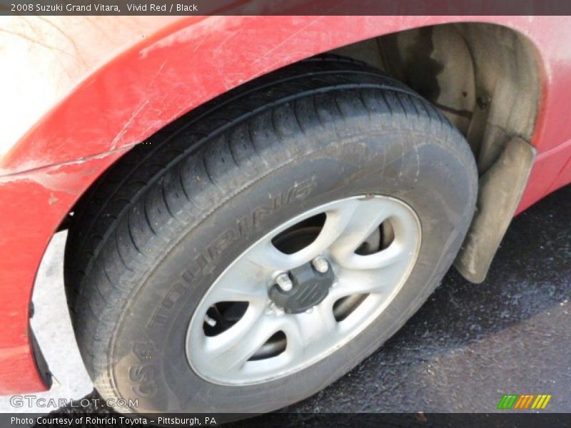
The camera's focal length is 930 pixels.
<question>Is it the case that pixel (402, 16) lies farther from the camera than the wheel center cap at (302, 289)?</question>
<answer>no</answer>
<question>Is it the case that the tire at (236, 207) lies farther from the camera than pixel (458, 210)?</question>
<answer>no</answer>
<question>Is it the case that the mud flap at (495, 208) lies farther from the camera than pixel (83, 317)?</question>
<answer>yes</answer>
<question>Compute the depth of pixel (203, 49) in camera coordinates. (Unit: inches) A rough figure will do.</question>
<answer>48 in from the camera.</answer>
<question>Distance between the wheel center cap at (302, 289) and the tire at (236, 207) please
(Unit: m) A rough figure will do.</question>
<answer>~0.27 m</answer>
